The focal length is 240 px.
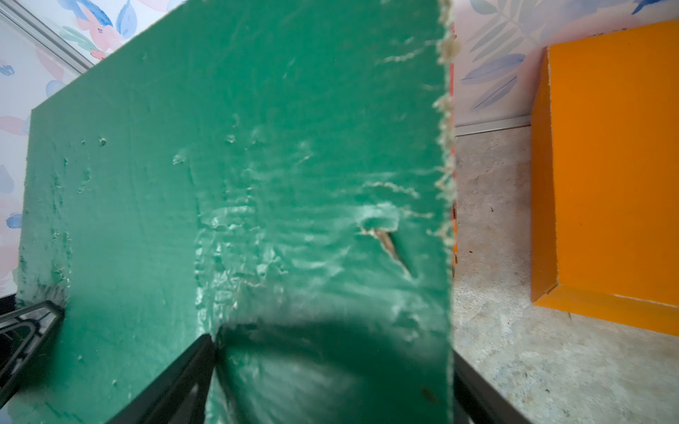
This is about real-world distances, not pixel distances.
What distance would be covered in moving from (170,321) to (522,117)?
0.602 m

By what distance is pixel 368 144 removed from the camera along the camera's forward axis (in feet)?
0.205

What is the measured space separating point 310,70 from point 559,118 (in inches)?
15.20

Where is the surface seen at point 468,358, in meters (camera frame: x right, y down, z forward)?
(0.201, 0.191, 0.332)

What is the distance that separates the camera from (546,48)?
361mm

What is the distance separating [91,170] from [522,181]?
21.39 inches

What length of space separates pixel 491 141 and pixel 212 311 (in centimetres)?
53.0

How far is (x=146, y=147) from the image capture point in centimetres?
12.2

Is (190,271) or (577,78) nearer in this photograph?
(190,271)

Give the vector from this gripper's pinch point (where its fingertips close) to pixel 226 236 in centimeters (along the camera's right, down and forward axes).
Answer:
(-4.0, -4.2, 0.1)

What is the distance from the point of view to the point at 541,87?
1.227ft

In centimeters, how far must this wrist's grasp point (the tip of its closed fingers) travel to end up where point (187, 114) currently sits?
10.9

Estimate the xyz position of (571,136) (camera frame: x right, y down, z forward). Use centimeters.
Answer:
(29.8, -8.5, 28.6)

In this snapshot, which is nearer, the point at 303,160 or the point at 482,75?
the point at 303,160

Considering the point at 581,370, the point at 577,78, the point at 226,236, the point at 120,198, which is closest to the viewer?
the point at 226,236

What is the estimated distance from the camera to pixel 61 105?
177 mm

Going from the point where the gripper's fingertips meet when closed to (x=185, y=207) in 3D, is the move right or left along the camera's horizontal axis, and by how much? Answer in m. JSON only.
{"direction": "left", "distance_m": 0.064}

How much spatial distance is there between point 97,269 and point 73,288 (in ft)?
0.085

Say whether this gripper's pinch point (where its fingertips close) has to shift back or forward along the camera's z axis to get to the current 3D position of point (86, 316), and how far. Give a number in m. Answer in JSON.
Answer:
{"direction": "forward", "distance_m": 0.055}

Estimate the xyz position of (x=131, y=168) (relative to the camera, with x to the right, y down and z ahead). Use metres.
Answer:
(-0.105, -0.023, 0.130)

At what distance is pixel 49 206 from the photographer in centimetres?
19.7

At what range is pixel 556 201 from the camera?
263 mm

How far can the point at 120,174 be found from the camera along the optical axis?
0.138m

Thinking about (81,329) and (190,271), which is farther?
(81,329)

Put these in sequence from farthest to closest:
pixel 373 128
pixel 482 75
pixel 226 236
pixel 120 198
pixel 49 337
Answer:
1. pixel 482 75
2. pixel 49 337
3. pixel 120 198
4. pixel 226 236
5. pixel 373 128

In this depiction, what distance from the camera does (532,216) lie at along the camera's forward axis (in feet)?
1.169

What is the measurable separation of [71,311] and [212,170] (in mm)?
164
